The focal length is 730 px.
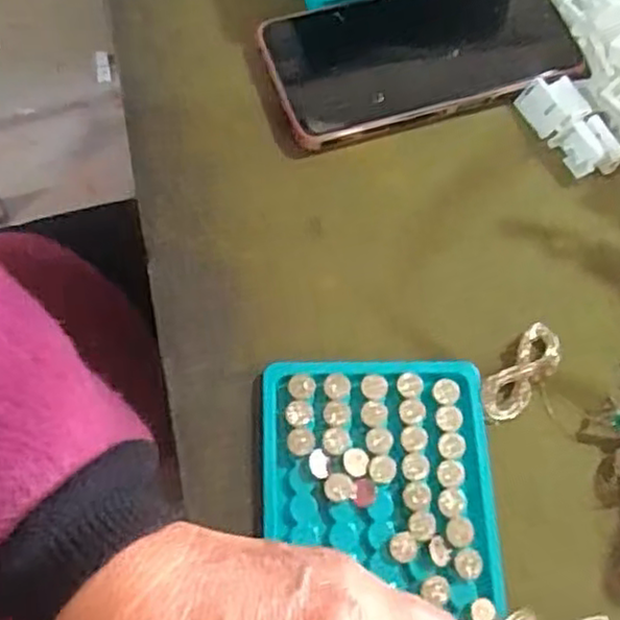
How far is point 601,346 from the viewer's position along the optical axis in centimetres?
34.4

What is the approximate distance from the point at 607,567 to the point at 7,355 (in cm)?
25.3

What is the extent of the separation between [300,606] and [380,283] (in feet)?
0.540

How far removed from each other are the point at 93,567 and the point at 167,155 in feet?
0.693

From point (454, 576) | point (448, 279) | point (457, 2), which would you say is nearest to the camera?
point (454, 576)

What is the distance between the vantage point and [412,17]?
0.414 meters

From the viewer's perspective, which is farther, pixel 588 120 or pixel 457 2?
pixel 457 2

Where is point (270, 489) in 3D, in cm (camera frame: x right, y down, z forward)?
(-1.6, 7.3, 30.8)

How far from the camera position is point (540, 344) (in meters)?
0.334

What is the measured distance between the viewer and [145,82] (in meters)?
0.372

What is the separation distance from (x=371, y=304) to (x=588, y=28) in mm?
188

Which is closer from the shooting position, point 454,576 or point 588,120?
point 454,576

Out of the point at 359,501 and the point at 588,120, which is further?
the point at 588,120

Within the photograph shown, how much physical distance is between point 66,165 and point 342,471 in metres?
0.986

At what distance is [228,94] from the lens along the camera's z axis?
0.371 m

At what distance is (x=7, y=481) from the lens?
8.50 inches

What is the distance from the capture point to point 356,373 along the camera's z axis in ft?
1.052

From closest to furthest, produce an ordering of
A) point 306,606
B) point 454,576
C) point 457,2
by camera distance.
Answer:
1. point 306,606
2. point 454,576
3. point 457,2

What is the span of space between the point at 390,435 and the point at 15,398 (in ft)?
0.504

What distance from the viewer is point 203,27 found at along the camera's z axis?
0.381m

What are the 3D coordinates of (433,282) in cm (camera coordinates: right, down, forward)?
(5.9, -1.4, 34.3)

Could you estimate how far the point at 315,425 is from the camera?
0.314m

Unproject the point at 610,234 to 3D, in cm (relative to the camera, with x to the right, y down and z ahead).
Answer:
(15.2, -3.9, 36.4)
